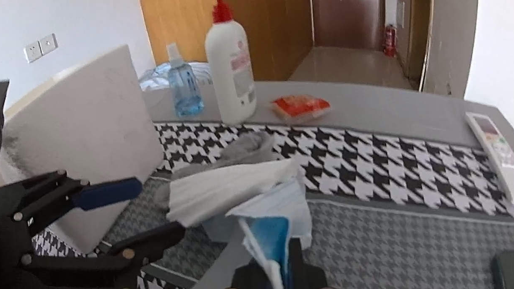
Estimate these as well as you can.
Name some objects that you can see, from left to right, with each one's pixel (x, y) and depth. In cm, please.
- blue spray bottle: [188, 101]; 39.3 cm
- gray cloth: [254, 148]; 26.8 cm
- red snack packet: [297, 108]; 33.5 cm
- red fire extinguisher: [389, 49]; 290.3 cm

